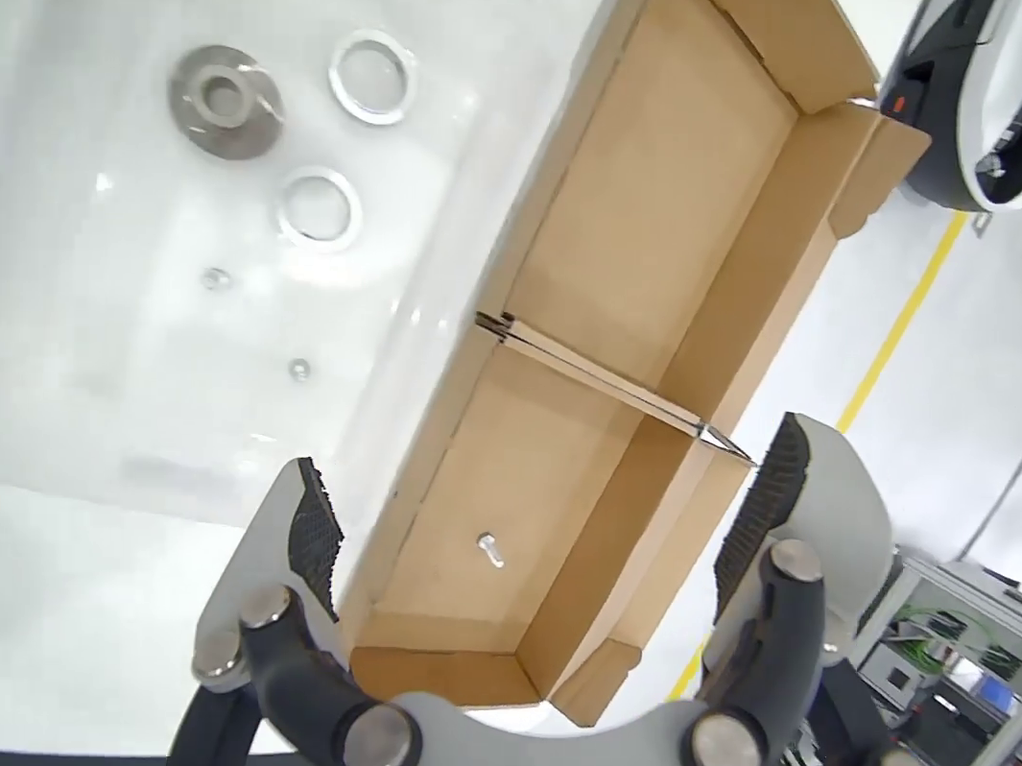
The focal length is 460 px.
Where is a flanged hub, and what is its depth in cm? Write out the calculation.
Position in the image: (224, 103)
Edge pixels: (189, 140), (261, 68)
Span in the image = √((261 − 189)² + (140 − 68)²) = 102 px
Actual span ≈ 5.5 cm
Depth = focal length × actual span / span in the image = 460 × 5.5 / 102 = 24.8 cm
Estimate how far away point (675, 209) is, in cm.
38.9
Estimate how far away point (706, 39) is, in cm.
34.2
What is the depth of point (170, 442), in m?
0.295
